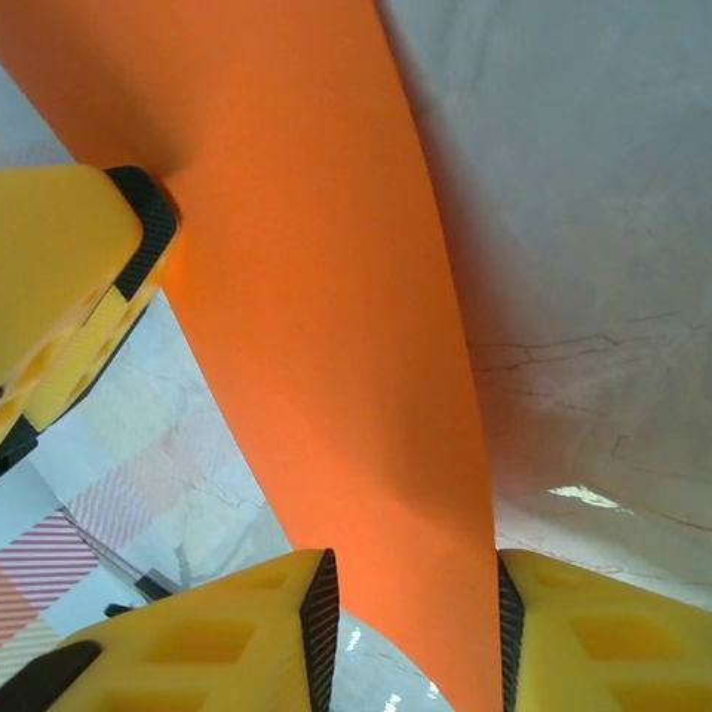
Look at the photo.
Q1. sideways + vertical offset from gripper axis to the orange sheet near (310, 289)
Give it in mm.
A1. 18mm to the left; 38mm up

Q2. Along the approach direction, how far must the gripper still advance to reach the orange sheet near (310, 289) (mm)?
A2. 30mm

